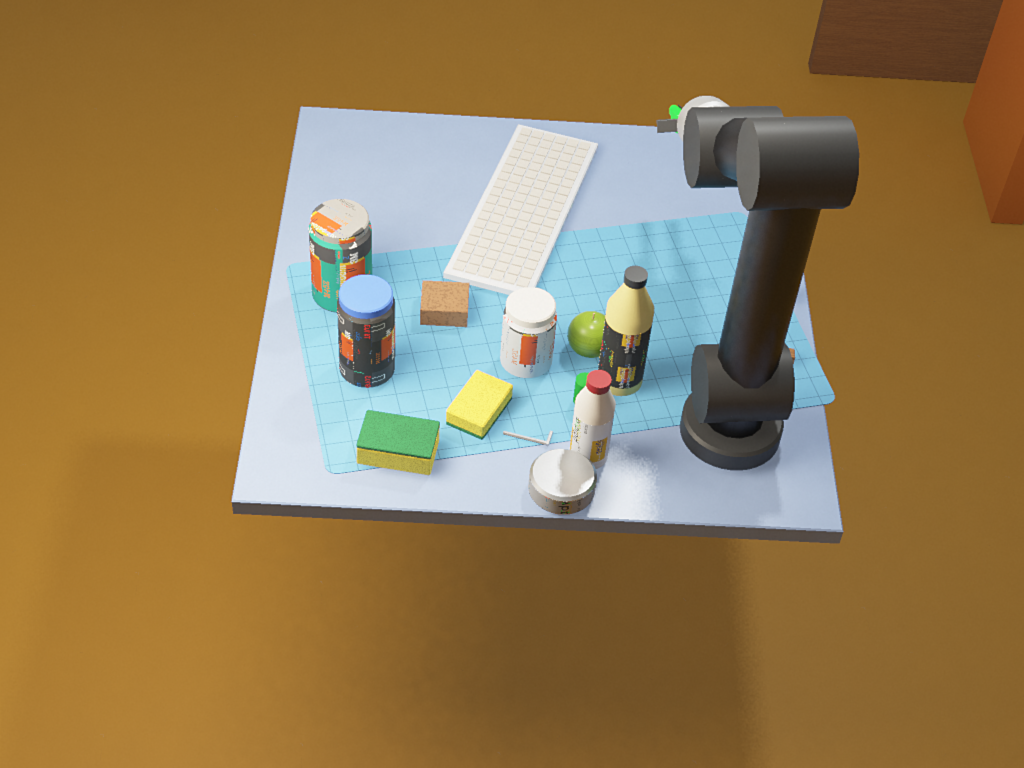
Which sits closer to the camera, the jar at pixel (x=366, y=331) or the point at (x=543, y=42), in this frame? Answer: The jar at pixel (x=366, y=331)
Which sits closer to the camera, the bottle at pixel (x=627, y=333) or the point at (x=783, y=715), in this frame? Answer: The bottle at pixel (x=627, y=333)
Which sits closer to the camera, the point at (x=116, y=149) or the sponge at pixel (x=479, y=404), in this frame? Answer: The sponge at pixel (x=479, y=404)
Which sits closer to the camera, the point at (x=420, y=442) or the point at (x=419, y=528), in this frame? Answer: The point at (x=420, y=442)
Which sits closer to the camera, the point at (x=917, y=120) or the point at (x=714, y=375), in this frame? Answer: The point at (x=714, y=375)
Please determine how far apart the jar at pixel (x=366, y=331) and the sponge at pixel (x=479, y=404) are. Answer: About 0.18m
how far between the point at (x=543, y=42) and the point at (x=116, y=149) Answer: About 1.08m
